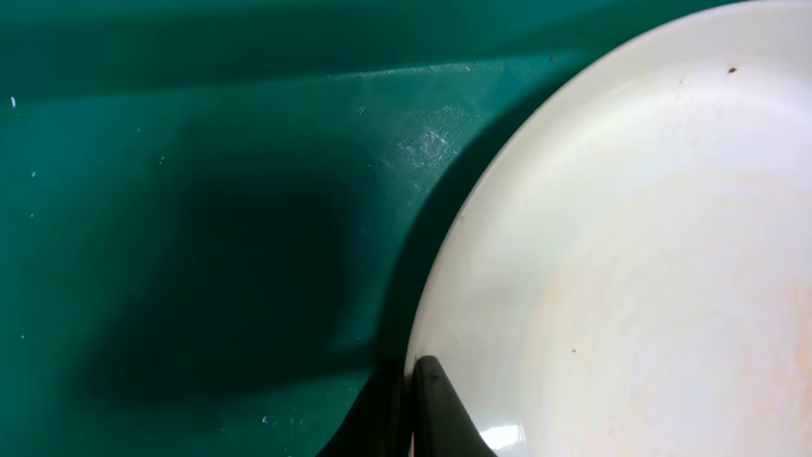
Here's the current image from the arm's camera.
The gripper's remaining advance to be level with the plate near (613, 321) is 0.02 m.
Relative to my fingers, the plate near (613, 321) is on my right.
